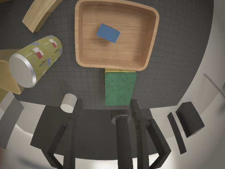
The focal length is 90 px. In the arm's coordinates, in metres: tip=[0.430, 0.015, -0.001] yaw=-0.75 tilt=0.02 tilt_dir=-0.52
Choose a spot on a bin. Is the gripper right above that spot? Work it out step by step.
Bin: pixel (4, 70)
Going straight down, the gripper lands at: (106, 73)
Error right in the picture ≈ -0.428 m
Error up in the picture ≈ 0.014 m
Picture right, in the arm's axes = (cos(yaw), sin(yaw)) = (cos(-0.75), sin(-0.75)) = (0.732, -0.682)
Picture up, in the arm's axes = (-sin(yaw), cos(yaw)) = (0.682, 0.732)
Move = error right × picture right + error up × picture up = -0.428 × (0.732, -0.682) + 0.014 × (0.682, 0.732) = (-0.304, 0.302) m
New position = tip + move = (0.430, 0.015) + (-0.304, 0.302) = (0.126, 0.317) m
Length of the move = √((-0.304)² + 0.302²) = 0.429 m
Lined up (within 0.02 m)? 0.429 ≥ 0.02, so no
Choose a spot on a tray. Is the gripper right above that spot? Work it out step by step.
Tray: pixel (121, 19)
Going straight down, the gripper lands at: (106, 73)
Error right in the picture ≈ 0.033 m
Error up in the picture ≈ 0.114 m
Picture right, in the arm's axes = (cos(yaw), sin(yaw)) = (cos(-0.75), sin(-0.75)) = (0.732, -0.682)
Picture up, in the arm's axes = (-sin(yaw), cos(yaw)) = (0.682, 0.732)
Move = error right × picture right + error up × picture up = 0.033 × (0.732, -0.682) + 0.114 × (0.682, 0.732) = (0.102, 0.061) m
New position = tip + move = (0.430, 0.015) + (0.102, 0.061) = (0.532, 0.076) m
Length of the move = √(0.102² + 0.061²) = 0.119 m
Lined up (within 0.02 m)? 0.119 ≥ 0.02, so no
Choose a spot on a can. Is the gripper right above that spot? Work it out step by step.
Can: pixel (34, 60)
Going straight down, the gripper lands at: (106, 73)
Error right in the picture ≈ -0.107 m
Error up in the picture ≈ 0.071 m
Picture right, in the arm's axes = (cos(yaw), sin(yaw)) = (cos(-0.75), sin(-0.75)) = (0.732, -0.682)
Picture up, in the arm's axes = (-sin(yaw), cos(yaw)) = (0.682, 0.732)
Move = error right × picture right + error up × picture up = -0.107 × (0.732, -0.682) + 0.071 × (0.682, 0.732) = (-0.030, 0.125) m
New position = tip + move = (0.430, 0.015) + (-0.030, 0.125) = (0.400, 0.140) m
Length of the move = √((-0.030)² + 0.125²) = 0.129 m
Lined up (within 0.02 m)? 0.129 ≥ 0.02, so no
